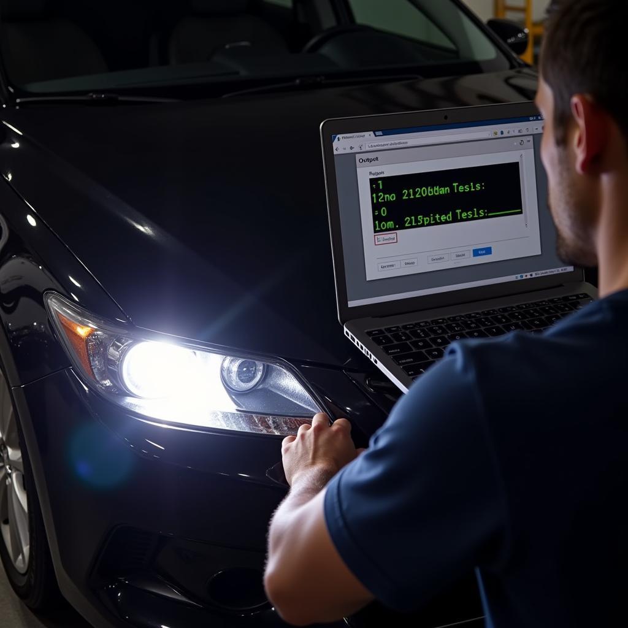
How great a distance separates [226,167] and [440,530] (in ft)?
4.01

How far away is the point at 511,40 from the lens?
284 centimetres

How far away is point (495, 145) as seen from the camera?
1.63m

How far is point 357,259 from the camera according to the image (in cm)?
153

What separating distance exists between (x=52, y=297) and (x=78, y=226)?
15 centimetres

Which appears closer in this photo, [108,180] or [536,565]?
[536,565]

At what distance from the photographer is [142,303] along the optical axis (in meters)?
1.44

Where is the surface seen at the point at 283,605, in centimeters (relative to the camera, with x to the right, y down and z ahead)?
(-3, 28, 87)

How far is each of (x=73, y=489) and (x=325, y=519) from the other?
2.47 feet

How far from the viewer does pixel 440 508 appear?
0.72 meters

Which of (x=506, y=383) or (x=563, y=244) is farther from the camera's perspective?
(x=563, y=244)

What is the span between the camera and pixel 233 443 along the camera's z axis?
4.47ft

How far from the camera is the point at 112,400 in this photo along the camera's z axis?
1402 millimetres

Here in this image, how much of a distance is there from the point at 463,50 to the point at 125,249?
1.52m

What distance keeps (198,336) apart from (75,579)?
0.44 metres

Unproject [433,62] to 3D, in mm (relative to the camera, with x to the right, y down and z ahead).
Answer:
(333, -699, 2500)

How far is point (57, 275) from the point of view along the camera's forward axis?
149 cm

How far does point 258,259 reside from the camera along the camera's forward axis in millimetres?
1581

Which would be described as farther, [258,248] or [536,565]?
[258,248]

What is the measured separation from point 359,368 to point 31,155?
0.80 m

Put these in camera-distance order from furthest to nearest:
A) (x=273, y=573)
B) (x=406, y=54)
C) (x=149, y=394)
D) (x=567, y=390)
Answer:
(x=406, y=54), (x=149, y=394), (x=273, y=573), (x=567, y=390)

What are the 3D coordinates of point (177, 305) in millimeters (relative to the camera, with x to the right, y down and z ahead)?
(-220, -13, 1448)

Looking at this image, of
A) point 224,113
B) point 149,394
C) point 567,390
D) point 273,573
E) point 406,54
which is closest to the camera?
point 567,390
